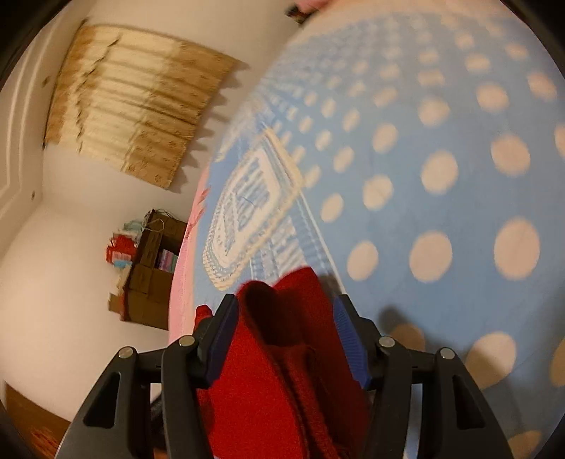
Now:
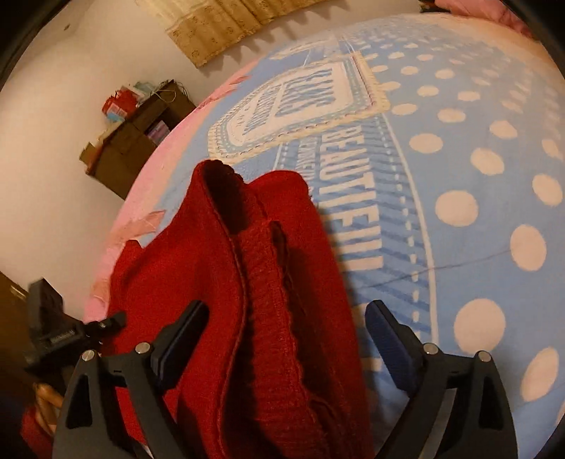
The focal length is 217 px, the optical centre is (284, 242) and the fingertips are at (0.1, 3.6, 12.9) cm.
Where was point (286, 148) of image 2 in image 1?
[254, 262]
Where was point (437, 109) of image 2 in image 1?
[332, 160]
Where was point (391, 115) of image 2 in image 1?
[306, 190]
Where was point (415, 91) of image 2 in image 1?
[315, 148]
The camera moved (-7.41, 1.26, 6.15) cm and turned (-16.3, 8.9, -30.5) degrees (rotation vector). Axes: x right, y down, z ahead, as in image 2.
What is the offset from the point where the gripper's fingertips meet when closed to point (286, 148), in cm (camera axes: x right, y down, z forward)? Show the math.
Match in image 1: (254, 262)
Lens distortion: small
Without the rotation = (254, 262) rotated by (16.3, -8.9, 30.5) degrees = (229, 174)
Shift in x = 229 - 286 = -57 px
Pixels from centre = 229 - 284 = -55 px
Depth = (focal length × move right - pixels from centre × move ahead) / shift = (217 × (-7.41) - (-55) × 6.15) / (-57) = (-1607.97 - (-338.25)) / (-57) = -1269.72 / (-57) = 22.3 cm
Right of the camera ≈ 0.2 cm
Down from the camera ≈ -10.3 cm
From the fingertips = (right, down, depth) - fingertips = (0.2, -10.3, 22.3) - (0.1, 3.6, 12.9) = (0.1, -13.9, 9.4) cm
If I closed now, would that point be between the fingertips? no
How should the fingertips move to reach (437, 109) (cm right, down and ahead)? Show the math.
Match in image 1: (332, 160)
Lens distortion: too large to triangulate
Depth ≈ 14.3 cm
Right of the camera ≈ 15.1 cm
Down from the camera ≈ -13.1 cm
From the fingertips = (right, down, depth) - fingertips = (15.1, -13.1, 14.3) - (0.1, 3.6, 12.9) = (15.0, -16.7, 1.4) cm
If I closed now, would that point be between the fingertips? no
